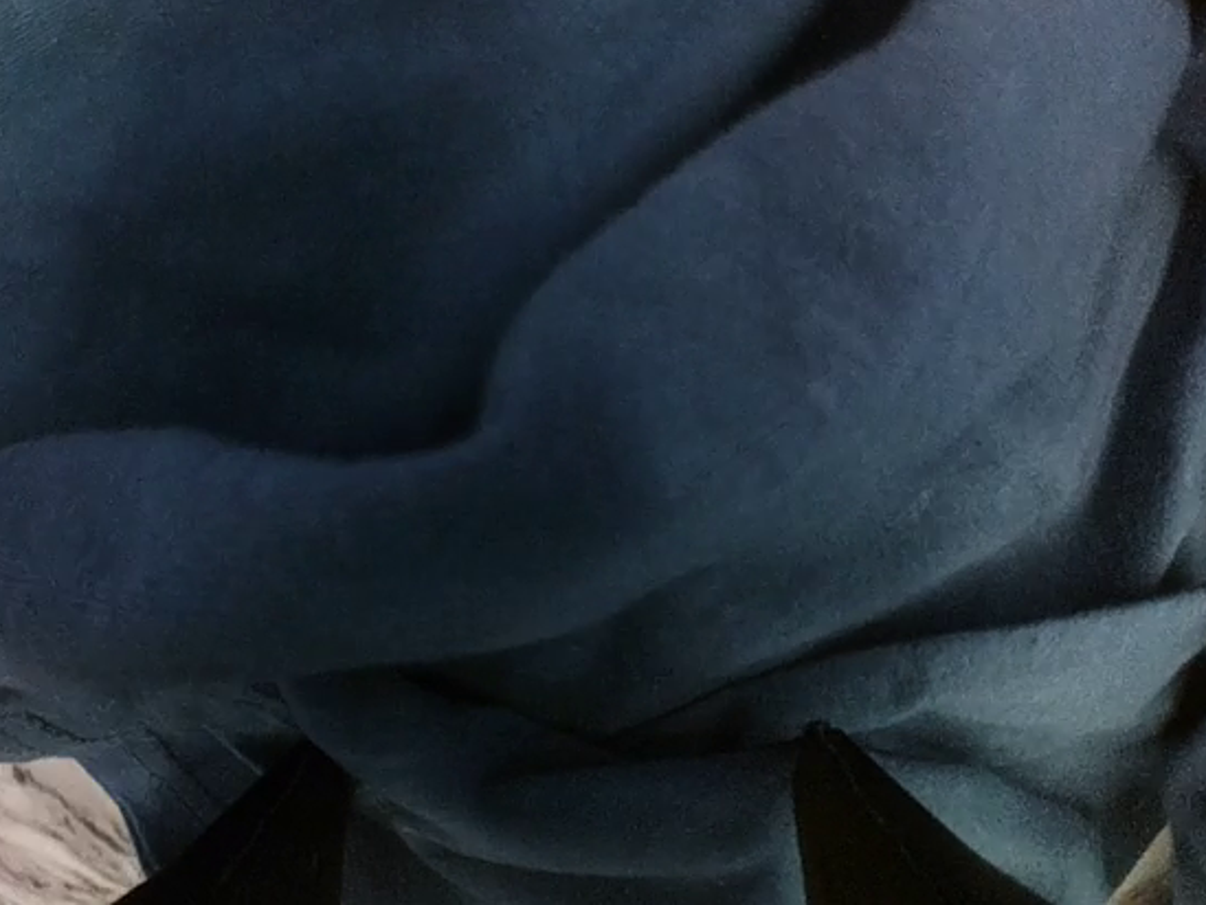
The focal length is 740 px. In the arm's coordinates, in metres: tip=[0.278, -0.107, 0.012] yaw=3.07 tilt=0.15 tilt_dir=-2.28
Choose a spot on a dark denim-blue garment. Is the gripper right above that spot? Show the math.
Dark denim-blue garment: at (537, 332)
Spot straight below the gripper: (570, 777)
Offset right in the image ≈ -0.001 m
Offset up in the image ≈ 0.062 m
Image right, in the arm's axes = (cos(yaw), sin(yaw)) = (cos(3.07), sin(3.07)) = (-0.997, 0.072)
Image up, in the arm's axes = (-sin(yaw), cos(yaw)) = (-0.072, -0.997)
Move = offset right * image right + offset up * image up = -0.001 * (-0.997, 0.072) + 0.062 * (-0.072, -0.997) = (-0.003, -0.062) m
Goal = tip + move = (0.278, -0.107) + (-0.003, -0.062) = (0.275, -0.169) m
Length of the move = sqrt((-0.003)^2 + (-0.062)^2) = 0.062 m
Lined up (within 0.02 m)? 0.062 >= 0.02, so no
